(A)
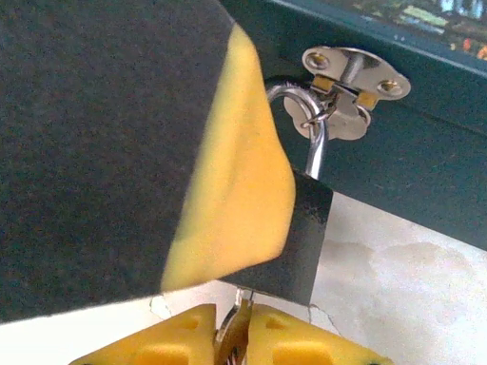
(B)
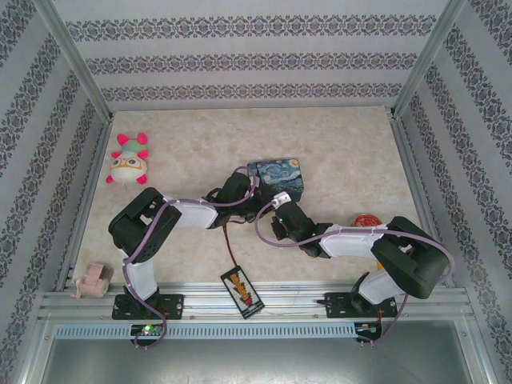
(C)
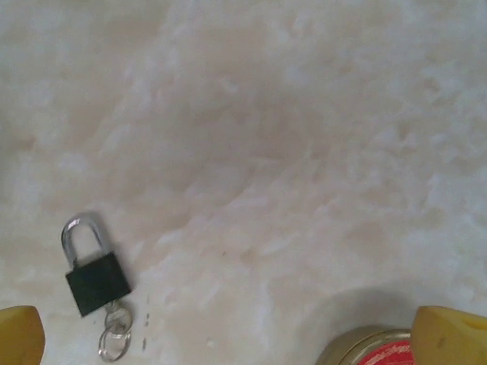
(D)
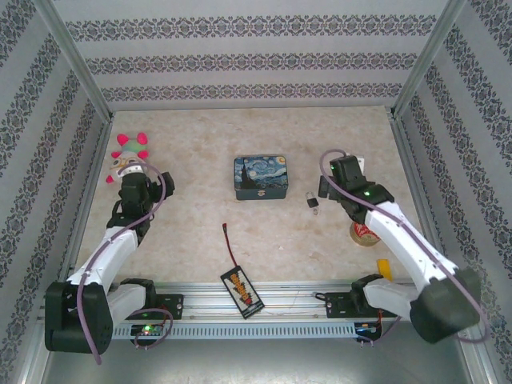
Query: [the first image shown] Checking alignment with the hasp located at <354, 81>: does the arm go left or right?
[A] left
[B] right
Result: [B] right
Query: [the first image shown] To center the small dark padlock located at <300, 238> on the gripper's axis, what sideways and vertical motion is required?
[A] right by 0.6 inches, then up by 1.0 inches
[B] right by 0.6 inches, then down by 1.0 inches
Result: [A] right by 0.6 inches, then up by 1.0 inches
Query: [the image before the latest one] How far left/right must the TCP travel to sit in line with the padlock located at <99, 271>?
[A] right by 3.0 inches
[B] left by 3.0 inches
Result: [B] left by 3.0 inches
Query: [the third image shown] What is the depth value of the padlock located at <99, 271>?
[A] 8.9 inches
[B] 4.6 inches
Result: [A] 8.9 inches
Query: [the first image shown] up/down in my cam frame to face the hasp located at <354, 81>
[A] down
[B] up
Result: [B] up
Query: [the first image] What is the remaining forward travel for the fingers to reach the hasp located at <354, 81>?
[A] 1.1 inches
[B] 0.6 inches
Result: [B] 0.6 inches
